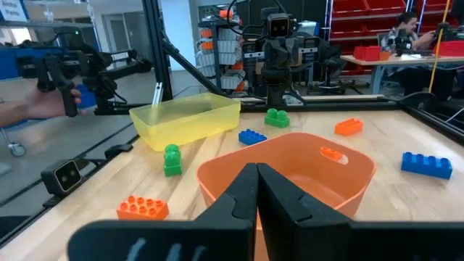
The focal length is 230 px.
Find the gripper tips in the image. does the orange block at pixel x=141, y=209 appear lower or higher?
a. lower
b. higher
a.

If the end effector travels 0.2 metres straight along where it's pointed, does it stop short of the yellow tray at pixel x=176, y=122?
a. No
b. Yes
b.

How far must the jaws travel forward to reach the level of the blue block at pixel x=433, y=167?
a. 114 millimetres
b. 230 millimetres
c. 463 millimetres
b.

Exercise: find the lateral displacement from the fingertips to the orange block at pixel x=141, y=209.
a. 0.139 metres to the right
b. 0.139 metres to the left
b.

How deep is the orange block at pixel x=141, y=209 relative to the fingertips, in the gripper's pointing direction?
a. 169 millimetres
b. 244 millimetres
a.

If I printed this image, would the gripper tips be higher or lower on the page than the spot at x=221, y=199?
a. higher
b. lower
a.

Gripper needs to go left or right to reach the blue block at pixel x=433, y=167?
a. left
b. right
b.

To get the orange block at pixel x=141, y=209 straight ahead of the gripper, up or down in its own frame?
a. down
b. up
a.

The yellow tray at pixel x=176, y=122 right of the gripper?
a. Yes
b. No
b.

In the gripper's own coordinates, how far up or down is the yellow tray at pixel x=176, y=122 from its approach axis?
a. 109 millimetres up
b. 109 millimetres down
b.

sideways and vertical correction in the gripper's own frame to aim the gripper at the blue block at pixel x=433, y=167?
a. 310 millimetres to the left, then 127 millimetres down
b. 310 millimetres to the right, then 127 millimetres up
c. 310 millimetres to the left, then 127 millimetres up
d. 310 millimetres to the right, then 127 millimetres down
d.

